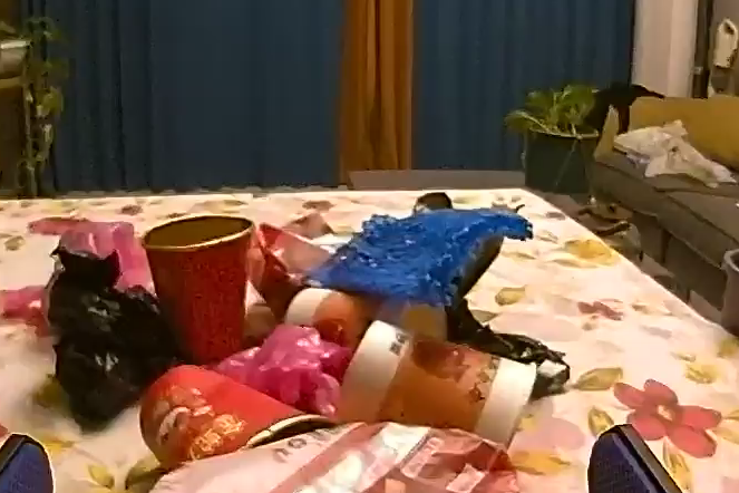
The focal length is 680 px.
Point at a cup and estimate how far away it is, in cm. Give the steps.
Pixel: (399, 377)
Edges: (349, 367), (520, 416)
Size in pixels = √((520 − 349)² + (416 − 367)²) = 178 px
Real size ≈ 8.0 cm
Distance = focal length × real size ÷ size in pixels = 680 × 8.0 ÷ 178 = 30.6 cm
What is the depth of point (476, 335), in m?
0.401
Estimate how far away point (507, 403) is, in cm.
28.0
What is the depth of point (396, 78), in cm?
339.9
